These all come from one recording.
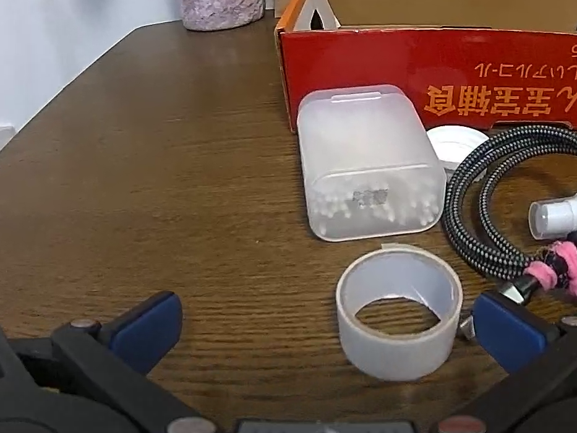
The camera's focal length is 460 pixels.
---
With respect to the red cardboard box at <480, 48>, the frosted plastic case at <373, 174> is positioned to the left in the frame.
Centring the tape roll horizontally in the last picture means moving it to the left.
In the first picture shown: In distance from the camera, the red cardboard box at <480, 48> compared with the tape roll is farther.
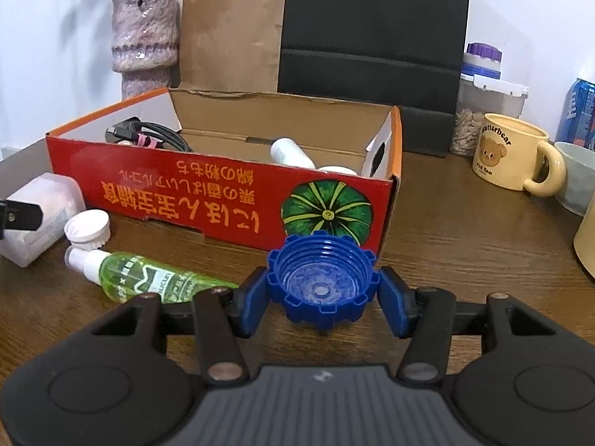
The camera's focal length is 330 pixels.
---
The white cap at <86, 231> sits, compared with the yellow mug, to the left in the photo.
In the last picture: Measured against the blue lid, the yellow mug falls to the right in the image.
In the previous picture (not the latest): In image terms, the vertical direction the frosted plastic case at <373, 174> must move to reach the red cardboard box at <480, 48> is up.
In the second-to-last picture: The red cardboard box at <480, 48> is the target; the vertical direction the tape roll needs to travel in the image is up.
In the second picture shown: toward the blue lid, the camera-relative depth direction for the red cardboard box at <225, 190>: closer
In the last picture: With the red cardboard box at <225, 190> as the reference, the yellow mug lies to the right in the picture.
